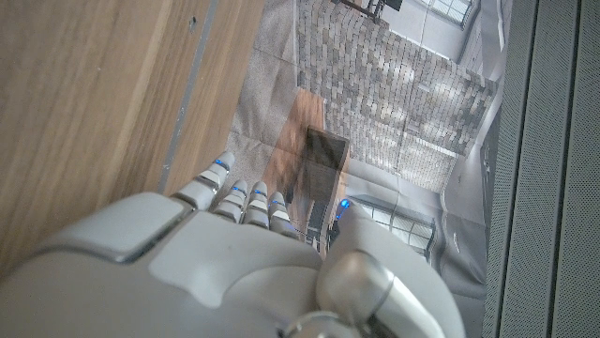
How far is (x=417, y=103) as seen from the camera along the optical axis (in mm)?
637

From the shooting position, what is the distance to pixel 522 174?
1196 millimetres

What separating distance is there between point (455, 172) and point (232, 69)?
0.681 meters

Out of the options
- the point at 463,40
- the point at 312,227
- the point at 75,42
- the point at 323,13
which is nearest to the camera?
the point at 75,42

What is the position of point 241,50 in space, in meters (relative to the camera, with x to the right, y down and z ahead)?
(-0.111, -0.233, 0.423)

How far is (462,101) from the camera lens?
0.670 meters

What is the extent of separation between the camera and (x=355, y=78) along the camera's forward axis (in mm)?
604

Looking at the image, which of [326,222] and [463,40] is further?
[463,40]

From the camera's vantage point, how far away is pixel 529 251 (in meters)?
1.092

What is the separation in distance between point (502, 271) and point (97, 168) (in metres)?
1.750

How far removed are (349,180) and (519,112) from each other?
147.1 cm

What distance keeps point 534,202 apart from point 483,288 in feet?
2.934

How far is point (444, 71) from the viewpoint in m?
0.669

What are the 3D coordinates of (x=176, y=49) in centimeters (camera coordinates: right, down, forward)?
(-11.4, -11.0, 19.9)

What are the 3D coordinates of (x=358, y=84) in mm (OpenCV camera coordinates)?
(182, -242, 604)

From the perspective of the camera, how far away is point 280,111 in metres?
0.549

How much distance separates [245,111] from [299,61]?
201 mm

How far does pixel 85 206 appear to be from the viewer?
139 millimetres

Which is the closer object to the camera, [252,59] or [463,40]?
[252,59]

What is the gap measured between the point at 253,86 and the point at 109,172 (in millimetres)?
438

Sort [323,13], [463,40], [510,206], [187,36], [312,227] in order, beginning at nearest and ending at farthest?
[187,36]
[312,227]
[323,13]
[463,40]
[510,206]

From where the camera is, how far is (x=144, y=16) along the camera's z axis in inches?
5.91

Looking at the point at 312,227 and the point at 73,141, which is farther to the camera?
the point at 312,227
